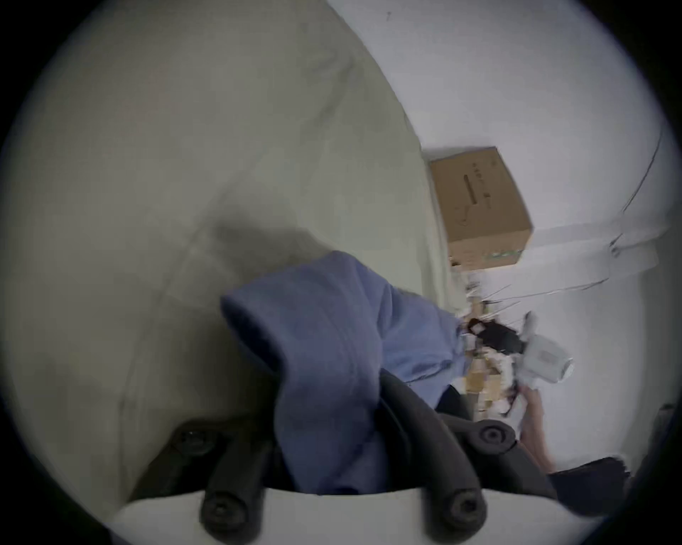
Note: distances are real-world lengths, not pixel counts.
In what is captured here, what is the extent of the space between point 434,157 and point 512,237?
0.69 m

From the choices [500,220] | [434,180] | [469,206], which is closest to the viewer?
[500,220]

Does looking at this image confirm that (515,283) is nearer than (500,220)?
No

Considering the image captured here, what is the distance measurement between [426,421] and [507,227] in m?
1.09

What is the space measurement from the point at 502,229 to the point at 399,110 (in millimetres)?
726

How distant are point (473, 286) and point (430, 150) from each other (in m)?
0.89

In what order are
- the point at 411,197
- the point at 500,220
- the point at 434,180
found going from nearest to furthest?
the point at 411,197
the point at 500,220
the point at 434,180

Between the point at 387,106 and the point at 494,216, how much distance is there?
0.80 metres

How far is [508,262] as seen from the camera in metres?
1.03

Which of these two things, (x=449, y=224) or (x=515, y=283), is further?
(x=515, y=283)

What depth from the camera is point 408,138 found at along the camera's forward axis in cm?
52.3

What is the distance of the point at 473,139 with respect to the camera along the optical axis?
85.8cm

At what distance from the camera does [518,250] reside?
883 mm

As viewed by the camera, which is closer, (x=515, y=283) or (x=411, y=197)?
(x=411, y=197)

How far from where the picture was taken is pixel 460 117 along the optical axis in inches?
29.27

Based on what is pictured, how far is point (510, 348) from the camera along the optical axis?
0.826 feet

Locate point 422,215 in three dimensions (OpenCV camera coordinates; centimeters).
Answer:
(17.2, -12.3, 39.5)

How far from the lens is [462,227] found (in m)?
0.90

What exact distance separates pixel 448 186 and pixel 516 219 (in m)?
0.43

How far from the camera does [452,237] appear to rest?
3.038 feet

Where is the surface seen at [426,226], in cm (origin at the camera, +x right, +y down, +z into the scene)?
(18.6, -10.4, 40.9)

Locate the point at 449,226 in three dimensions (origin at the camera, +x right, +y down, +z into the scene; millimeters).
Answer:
(567, -249, 945)

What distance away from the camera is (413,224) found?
304 mm
